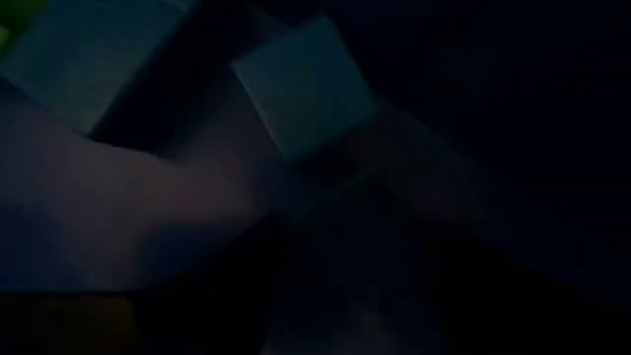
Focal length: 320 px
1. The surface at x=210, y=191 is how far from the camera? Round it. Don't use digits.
five inches
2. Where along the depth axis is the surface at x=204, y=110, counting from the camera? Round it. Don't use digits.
five inches
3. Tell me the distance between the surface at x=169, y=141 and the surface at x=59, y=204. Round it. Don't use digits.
two inches
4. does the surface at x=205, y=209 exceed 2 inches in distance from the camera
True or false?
true
